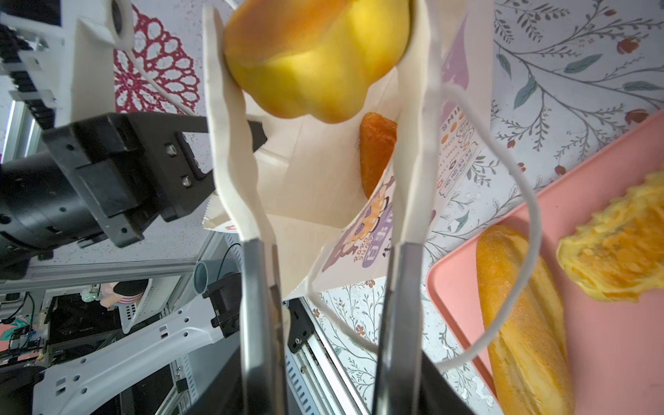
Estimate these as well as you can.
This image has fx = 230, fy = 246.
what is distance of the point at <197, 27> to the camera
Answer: Approx. 39.4 centimetres
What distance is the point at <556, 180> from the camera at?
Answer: Approx. 25.8 centimetres
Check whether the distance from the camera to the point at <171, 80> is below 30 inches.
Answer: Yep
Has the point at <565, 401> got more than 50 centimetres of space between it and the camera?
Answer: Nope
